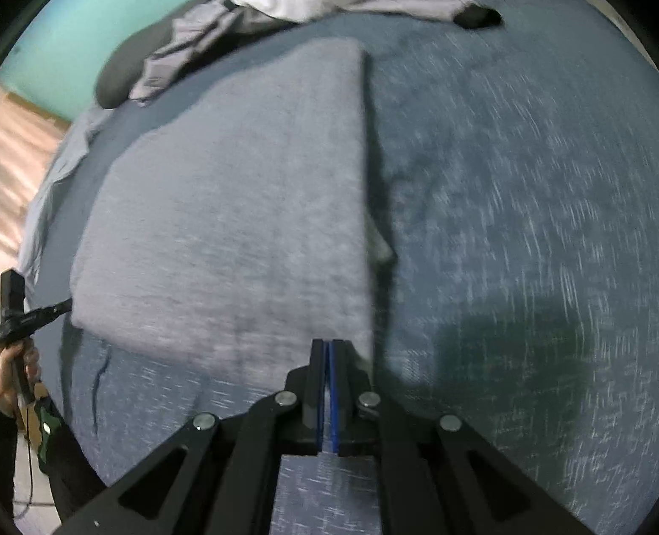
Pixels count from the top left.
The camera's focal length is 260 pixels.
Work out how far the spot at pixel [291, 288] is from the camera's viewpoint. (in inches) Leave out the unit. 4.4
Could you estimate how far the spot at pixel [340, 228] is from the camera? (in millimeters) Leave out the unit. 115
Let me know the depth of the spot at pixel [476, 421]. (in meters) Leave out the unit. 0.083
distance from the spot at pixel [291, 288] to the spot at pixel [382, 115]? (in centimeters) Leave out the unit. 13.7
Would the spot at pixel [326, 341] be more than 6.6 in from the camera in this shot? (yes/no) no
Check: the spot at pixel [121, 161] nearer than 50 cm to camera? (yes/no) yes
